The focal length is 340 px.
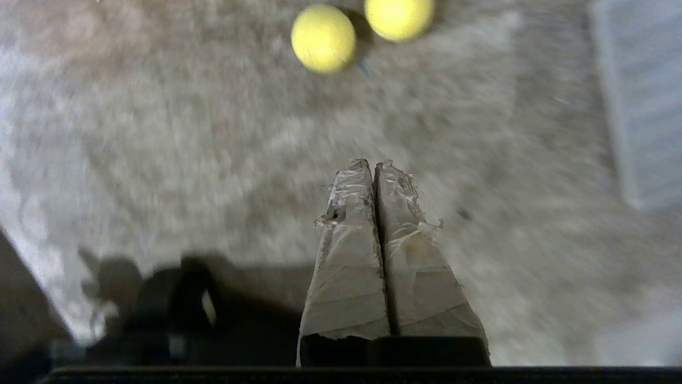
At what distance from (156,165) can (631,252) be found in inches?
26.55

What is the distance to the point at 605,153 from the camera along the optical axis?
0.418 metres

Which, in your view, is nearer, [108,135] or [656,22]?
[656,22]

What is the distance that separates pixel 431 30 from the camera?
382 millimetres

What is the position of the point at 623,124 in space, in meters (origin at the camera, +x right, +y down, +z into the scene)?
(0.331, -0.086, 0.401)

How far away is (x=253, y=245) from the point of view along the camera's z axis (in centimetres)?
53.3

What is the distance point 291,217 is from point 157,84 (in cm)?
24.8

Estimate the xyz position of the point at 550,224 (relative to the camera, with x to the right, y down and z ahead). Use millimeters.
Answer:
(283, 37, 466)

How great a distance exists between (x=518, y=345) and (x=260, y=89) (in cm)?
56.0

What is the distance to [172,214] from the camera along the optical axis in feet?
1.716

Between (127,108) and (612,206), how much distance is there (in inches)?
25.72

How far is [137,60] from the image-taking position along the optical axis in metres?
0.430

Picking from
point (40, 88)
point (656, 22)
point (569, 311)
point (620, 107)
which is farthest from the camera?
point (569, 311)

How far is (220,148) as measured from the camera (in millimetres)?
469

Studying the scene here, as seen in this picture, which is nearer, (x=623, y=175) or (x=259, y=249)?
(x=623, y=175)

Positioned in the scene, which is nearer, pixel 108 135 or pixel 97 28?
pixel 97 28

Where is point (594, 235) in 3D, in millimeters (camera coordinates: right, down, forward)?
(344, 53, 466)

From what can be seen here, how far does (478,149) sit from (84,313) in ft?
2.392

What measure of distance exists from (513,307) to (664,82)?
34.7cm

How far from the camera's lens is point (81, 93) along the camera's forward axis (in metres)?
0.455

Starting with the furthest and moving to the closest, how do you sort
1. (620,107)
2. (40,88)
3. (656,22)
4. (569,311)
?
(569,311) > (40,88) > (620,107) > (656,22)

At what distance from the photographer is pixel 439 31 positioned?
1.252 ft

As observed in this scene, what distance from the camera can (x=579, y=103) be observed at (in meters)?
0.397
